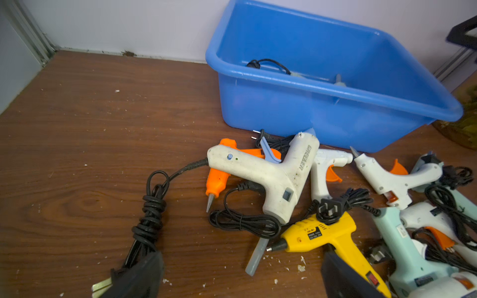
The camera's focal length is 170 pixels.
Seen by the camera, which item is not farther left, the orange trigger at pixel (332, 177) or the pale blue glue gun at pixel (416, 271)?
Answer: The pale blue glue gun
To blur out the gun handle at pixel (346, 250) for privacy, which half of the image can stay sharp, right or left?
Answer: Left
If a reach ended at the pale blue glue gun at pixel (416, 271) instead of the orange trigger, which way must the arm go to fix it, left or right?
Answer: Left
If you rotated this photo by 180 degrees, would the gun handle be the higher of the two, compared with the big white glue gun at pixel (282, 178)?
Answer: Yes
